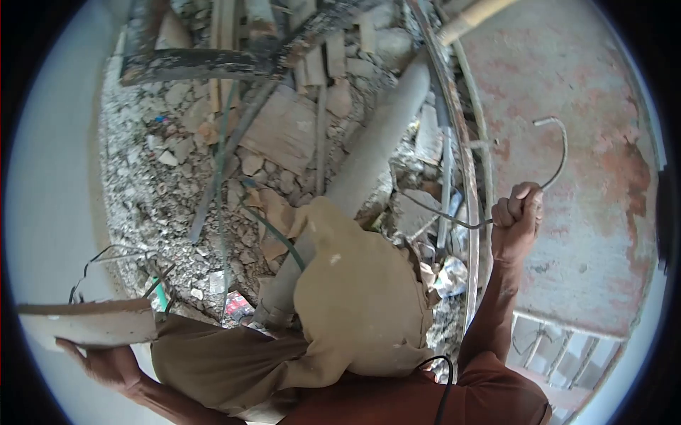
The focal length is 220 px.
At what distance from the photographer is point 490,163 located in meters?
0.512

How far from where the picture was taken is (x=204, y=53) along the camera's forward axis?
0.179 m

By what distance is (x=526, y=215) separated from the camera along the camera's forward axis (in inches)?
8.60

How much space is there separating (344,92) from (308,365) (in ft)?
1.972

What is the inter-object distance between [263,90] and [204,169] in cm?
24.3

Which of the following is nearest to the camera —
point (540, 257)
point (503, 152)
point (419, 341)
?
point (419, 341)

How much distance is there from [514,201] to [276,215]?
49.1cm

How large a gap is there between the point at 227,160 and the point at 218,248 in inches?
8.92

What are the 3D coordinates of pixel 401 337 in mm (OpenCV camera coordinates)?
(63, 120, 193)

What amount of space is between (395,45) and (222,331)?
0.823 m

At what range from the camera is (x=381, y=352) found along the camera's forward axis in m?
0.193

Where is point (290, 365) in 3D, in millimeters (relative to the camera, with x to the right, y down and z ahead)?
(-77, 231, 282)

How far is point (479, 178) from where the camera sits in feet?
2.214

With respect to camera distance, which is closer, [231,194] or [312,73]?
[312,73]

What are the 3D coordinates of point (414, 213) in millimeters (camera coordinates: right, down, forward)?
(215, -18, 597)

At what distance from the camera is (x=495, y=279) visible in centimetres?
28.4

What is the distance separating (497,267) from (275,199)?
1.616ft

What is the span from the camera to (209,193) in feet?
1.482

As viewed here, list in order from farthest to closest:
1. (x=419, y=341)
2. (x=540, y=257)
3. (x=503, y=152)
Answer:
(x=503, y=152) → (x=540, y=257) → (x=419, y=341)

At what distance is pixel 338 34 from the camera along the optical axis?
1.309 ft

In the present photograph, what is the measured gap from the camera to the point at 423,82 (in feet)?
1.546

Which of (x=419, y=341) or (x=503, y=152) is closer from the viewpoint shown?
(x=419, y=341)
